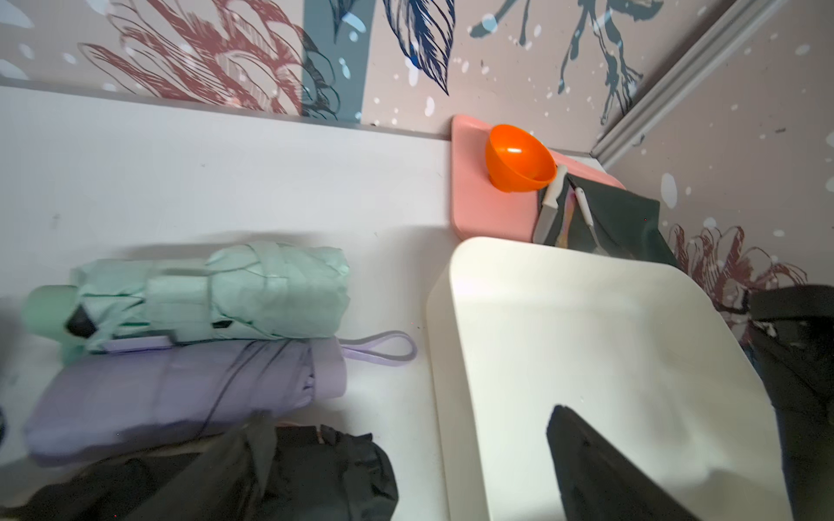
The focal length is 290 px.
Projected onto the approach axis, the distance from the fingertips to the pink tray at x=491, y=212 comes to 34.0 centimetres.
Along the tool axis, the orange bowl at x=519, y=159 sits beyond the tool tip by 40.9 centimetres.
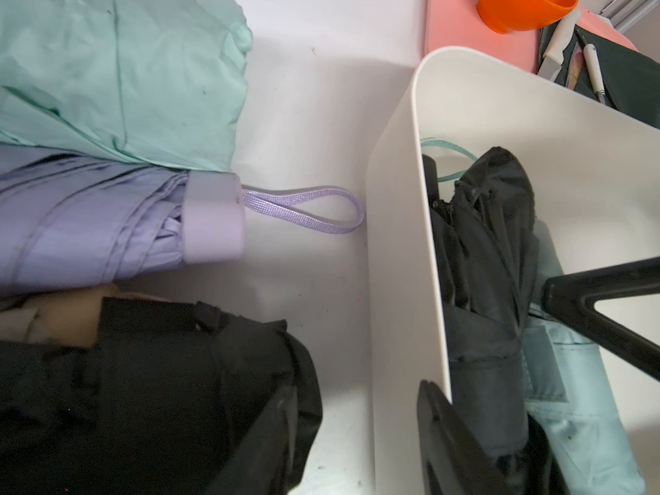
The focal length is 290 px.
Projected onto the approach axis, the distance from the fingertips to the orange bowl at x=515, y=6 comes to 28.1 centimetres.
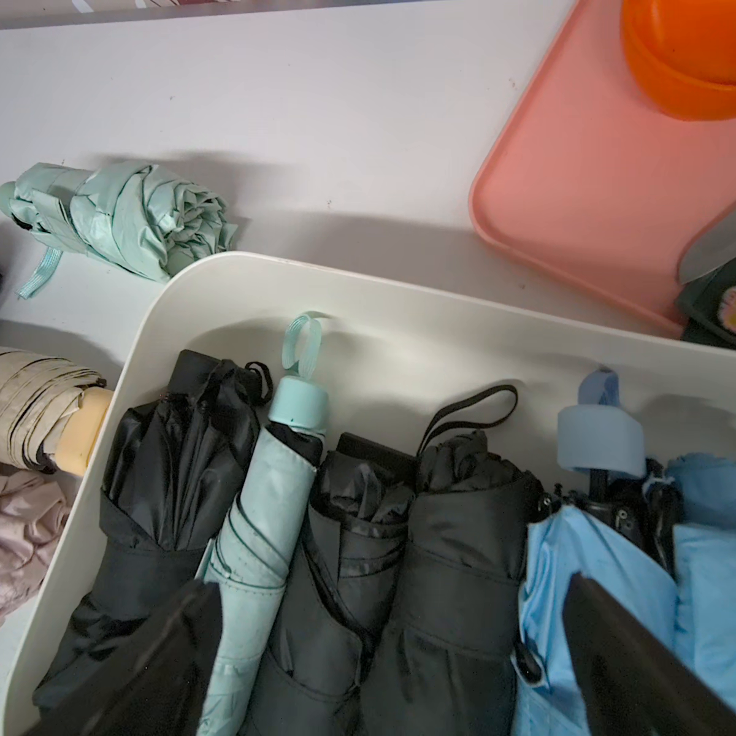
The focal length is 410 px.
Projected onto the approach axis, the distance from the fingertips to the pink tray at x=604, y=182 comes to 21.9 centimetres.
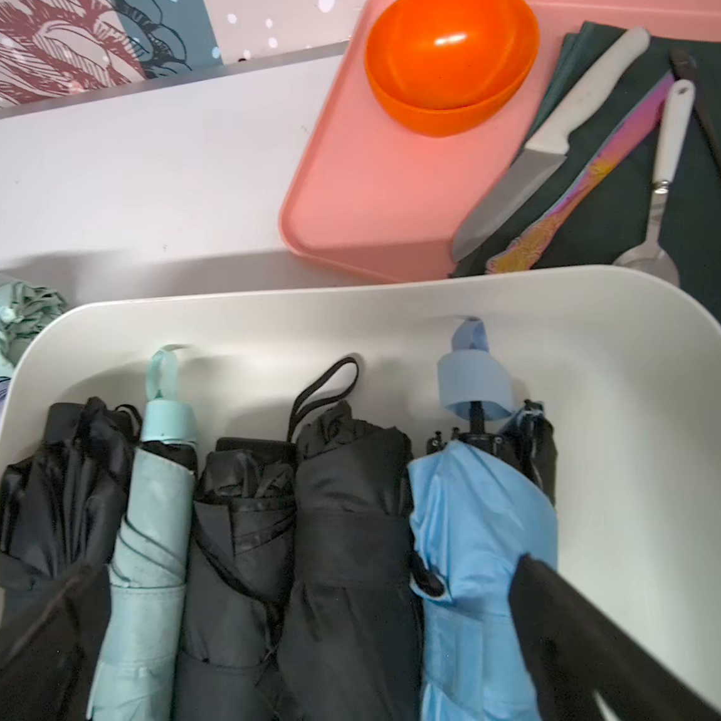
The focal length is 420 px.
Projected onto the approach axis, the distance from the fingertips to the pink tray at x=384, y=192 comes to 27.7 centimetres.
